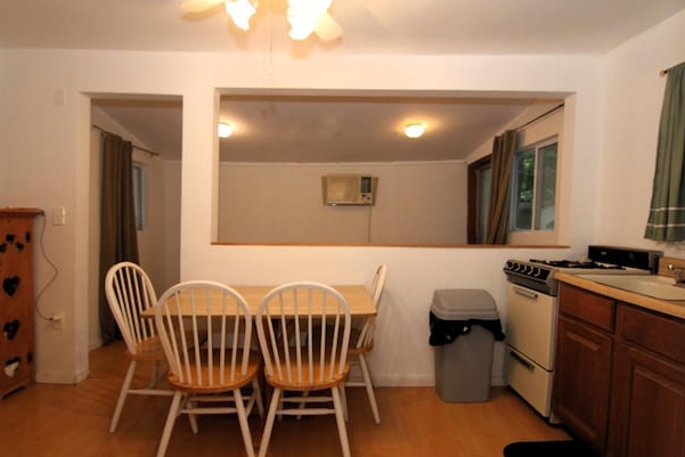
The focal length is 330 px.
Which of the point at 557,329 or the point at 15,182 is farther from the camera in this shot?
the point at 15,182

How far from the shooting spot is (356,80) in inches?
87.8

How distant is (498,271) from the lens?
7.53ft

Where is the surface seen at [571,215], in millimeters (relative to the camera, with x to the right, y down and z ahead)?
(1575, -86, 2285)

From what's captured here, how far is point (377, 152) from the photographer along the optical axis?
4130 mm

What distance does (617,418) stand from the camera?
1.44 m

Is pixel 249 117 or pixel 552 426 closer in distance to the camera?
pixel 552 426

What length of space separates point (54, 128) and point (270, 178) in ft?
8.35

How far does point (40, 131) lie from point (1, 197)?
52cm

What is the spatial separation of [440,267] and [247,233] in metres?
3.07

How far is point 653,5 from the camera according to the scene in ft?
5.72

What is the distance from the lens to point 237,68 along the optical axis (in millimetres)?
2204

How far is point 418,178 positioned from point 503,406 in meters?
3.01

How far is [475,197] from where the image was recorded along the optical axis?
4226 millimetres

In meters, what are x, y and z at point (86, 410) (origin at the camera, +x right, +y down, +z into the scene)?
(-1.54, 1.09, 1.92)

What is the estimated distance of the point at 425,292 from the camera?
2.29m

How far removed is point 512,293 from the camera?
2202mm

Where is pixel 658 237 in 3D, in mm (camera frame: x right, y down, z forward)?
(1680, 49, 1777)

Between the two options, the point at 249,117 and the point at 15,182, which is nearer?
the point at 15,182

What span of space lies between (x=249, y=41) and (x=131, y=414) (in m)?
2.39

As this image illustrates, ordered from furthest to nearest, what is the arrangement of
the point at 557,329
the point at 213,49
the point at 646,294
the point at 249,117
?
the point at 249,117 > the point at 213,49 > the point at 557,329 > the point at 646,294

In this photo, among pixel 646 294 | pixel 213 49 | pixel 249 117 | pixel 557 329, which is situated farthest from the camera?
pixel 249 117

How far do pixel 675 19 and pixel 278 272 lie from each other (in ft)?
8.86
